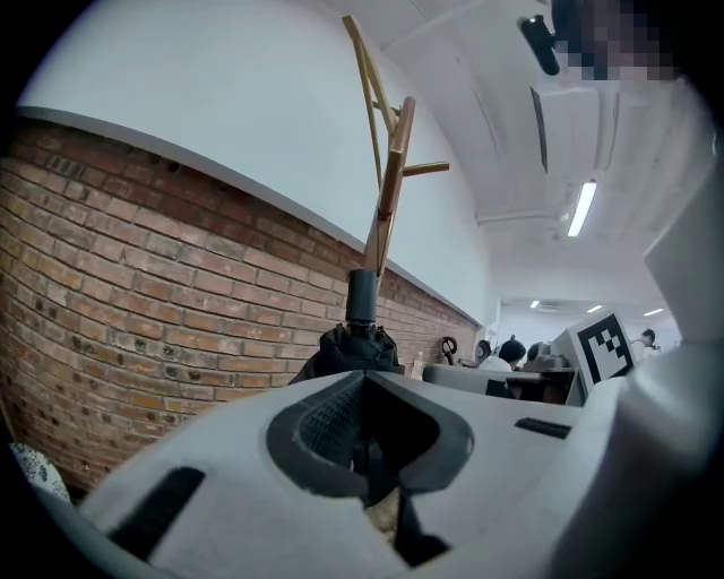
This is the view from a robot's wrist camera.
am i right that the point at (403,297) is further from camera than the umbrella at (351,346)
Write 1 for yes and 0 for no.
1
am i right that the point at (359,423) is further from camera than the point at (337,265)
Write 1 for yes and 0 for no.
0
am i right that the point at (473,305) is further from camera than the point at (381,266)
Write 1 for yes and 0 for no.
1
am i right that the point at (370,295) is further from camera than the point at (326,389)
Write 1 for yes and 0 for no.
1
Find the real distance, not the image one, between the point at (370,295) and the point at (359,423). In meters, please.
roughly 0.119 m
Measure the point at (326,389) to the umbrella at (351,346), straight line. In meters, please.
roughly 0.079 m
